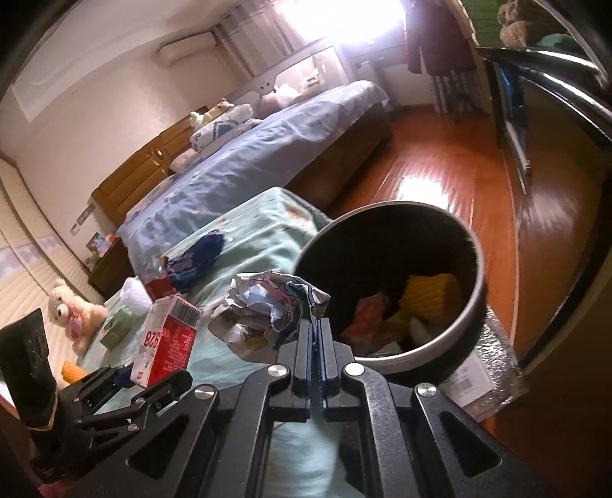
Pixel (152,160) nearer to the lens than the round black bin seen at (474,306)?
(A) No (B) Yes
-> A
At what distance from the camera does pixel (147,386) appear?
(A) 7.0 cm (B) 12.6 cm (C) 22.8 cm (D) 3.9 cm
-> B
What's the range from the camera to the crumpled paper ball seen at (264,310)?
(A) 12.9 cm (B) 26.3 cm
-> A
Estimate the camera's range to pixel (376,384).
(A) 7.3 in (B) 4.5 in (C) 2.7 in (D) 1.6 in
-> C
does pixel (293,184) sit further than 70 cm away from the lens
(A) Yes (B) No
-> A
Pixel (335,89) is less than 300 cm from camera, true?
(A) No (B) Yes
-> B
